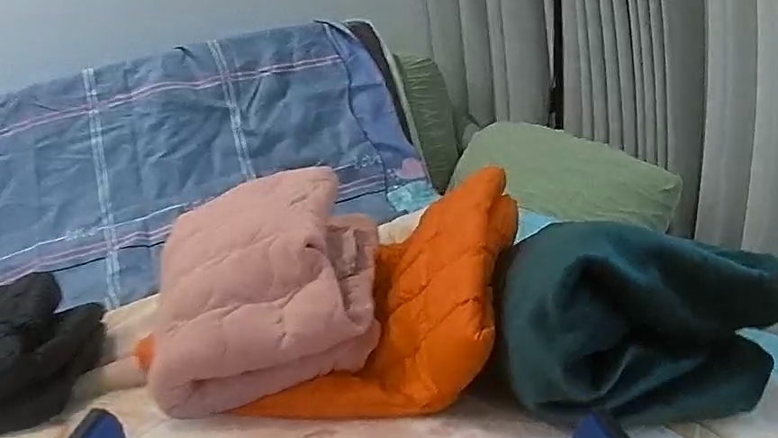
Width across the pink fleece garment at (x=267, y=303), please.
=> 0.231 m
So which is further, the orange garment at (x=433, y=278) or the green pillow at (x=563, y=177)?
=> The green pillow
